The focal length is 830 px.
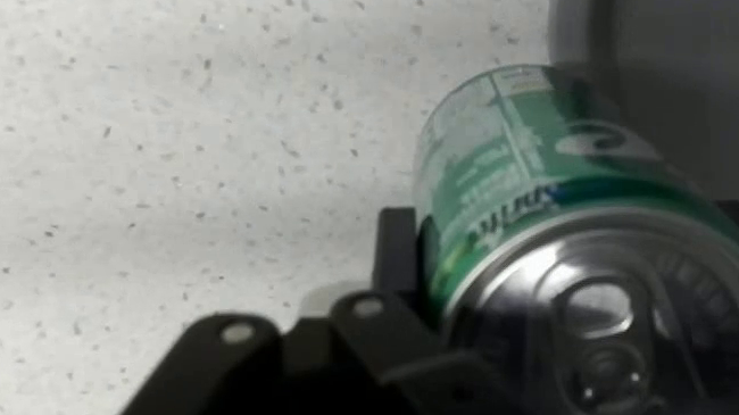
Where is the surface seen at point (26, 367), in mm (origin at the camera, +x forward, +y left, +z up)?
(305, 121, -57)

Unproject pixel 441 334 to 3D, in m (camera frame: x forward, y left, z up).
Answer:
(0.134, -0.012, -0.020)

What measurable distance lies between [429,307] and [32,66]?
6.79 inches

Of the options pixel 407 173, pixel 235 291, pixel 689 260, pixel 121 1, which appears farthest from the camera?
pixel 235 291

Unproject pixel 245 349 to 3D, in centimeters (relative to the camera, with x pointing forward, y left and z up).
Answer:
(11.5, 1.7, -1.9)

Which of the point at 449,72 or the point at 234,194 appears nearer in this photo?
the point at 449,72

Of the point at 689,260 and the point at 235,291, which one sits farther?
the point at 235,291

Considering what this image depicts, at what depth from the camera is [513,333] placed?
5.30 inches

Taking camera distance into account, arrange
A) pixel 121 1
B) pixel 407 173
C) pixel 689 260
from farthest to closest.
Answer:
pixel 407 173
pixel 121 1
pixel 689 260

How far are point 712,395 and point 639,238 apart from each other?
0.030 meters

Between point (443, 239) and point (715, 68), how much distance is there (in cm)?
14.3

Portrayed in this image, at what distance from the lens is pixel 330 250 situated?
0.917 ft

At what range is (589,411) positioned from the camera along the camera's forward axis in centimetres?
13.6

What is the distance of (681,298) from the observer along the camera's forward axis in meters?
0.131

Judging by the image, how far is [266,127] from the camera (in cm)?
26.2

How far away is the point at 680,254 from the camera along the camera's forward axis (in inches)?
5.09

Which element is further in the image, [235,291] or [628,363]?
[235,291]

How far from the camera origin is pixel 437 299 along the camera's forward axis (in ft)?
0.453

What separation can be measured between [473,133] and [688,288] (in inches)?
2.19

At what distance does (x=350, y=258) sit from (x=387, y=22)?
0.081 meters

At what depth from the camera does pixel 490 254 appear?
5.18 inches

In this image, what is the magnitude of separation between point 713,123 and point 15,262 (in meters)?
0.233

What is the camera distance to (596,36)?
0.235 m
